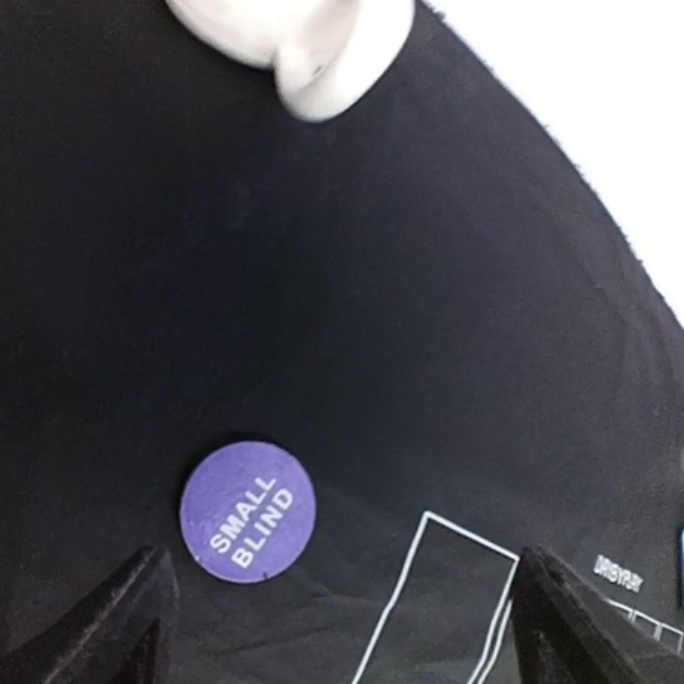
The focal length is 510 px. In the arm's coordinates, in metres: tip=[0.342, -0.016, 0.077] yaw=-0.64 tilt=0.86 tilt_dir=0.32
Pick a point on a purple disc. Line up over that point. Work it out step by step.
Purple disc: pixel (249, 505)
Spot straight below the gripper: (227, 526)
Error right in the image ≈ 0.007 m
Error up in the image ≈ 0.007 m
Image right, in the arm's axes = (cos(yaw), sin(yaw)) = (cos(-0.64), sin(-0.64)) = (0.802, -0.597)
Image up, in the arm's axes = (-sin(yaw), cos(yaw)) = (0.597, 0.802)
Move = error right · image right + error up · image up = 0.007 · (0.802, -0.597) + 0.007 · (0.597, 0.802) = (0.010, 0.001) m
New position = tip + move = (0.342, -0.016) + (0.010, 0.001) = (0.352, -0.015) m
Distance to move = √(0.010² + 0.001²) = 0.010 m
Lined up before moving (within 0.02 m)? 0.010 < 0.02, so yes
